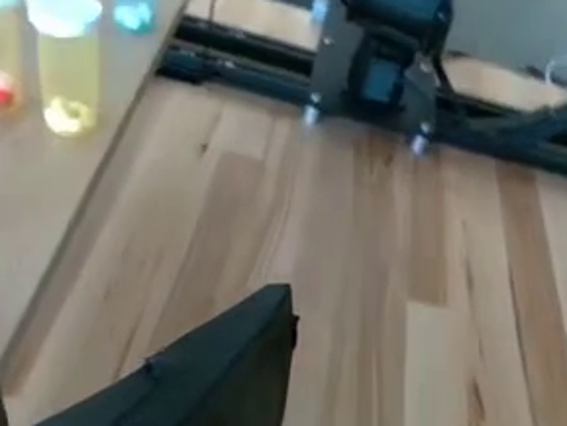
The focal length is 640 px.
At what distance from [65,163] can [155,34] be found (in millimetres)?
121

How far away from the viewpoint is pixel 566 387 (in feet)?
1.431

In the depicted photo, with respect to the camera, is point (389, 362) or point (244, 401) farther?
point (389, 362)

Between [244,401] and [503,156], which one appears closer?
[244,401]

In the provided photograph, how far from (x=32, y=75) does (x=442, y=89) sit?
401mm

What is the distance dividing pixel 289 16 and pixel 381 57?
0.630 feet

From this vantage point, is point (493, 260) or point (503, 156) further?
point (503, 156)

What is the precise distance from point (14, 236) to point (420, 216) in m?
0.349

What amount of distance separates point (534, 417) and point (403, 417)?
0.096 metres

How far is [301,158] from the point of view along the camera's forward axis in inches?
22.11

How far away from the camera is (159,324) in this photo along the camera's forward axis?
423 mm

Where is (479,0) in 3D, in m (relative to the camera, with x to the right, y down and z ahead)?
(0.843, -0.914, 2.629)

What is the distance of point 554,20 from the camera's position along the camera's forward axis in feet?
8.819

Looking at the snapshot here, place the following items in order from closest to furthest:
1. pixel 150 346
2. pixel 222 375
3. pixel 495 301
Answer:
1. pixel 222 375
2. pixel 150 346
3. pixel 495 301

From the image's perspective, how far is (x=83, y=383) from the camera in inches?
15.28

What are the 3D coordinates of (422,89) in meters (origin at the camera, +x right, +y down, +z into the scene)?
(0.136, -0.120, 0.604)

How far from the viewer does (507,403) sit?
421 millimetres

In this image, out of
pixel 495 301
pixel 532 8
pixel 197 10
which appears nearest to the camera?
pixel 495 301

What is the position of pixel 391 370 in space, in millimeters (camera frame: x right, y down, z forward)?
(74, 106, 425)

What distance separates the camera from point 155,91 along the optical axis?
1.937ft

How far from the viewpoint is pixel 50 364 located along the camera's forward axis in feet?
1.289

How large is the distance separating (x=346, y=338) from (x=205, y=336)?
363 mm

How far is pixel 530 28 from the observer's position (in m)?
2.566
